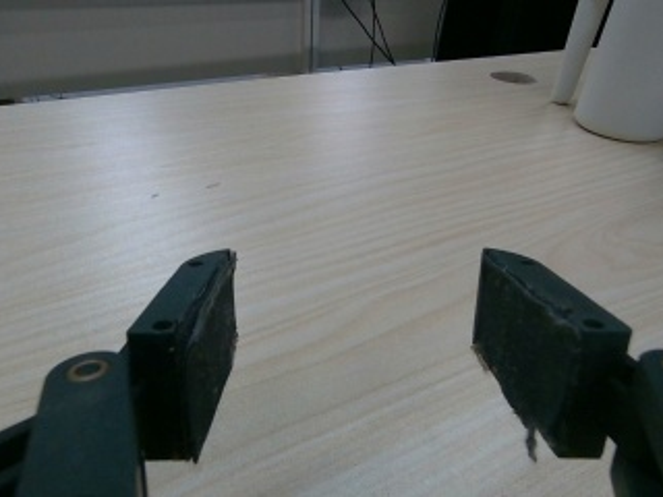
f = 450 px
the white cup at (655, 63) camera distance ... 30.4 centimeters
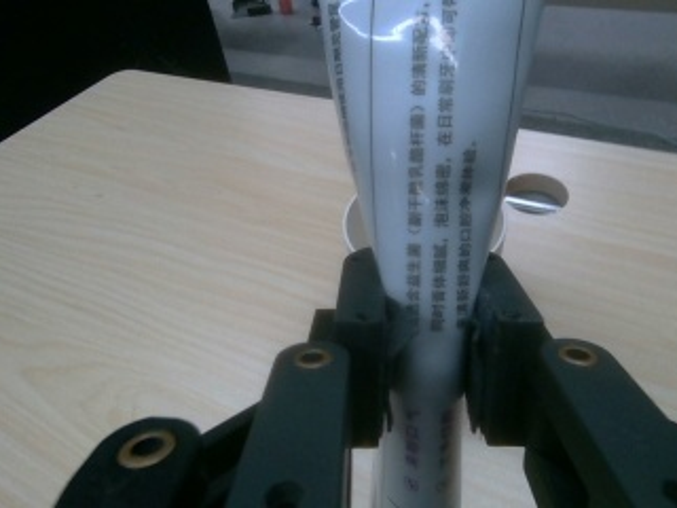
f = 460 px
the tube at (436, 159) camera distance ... 7.3 centimeters
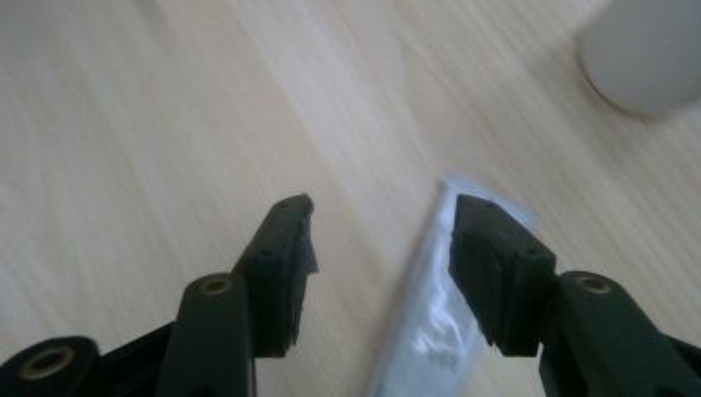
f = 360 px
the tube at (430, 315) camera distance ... 16.3 centimeters
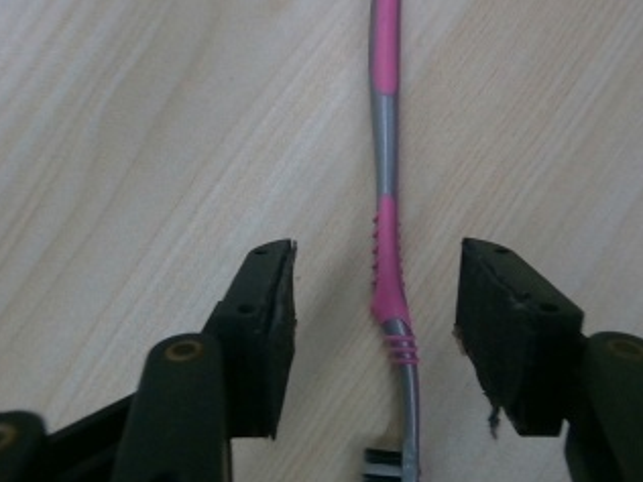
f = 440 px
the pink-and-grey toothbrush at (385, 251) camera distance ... 13.6 centimeters
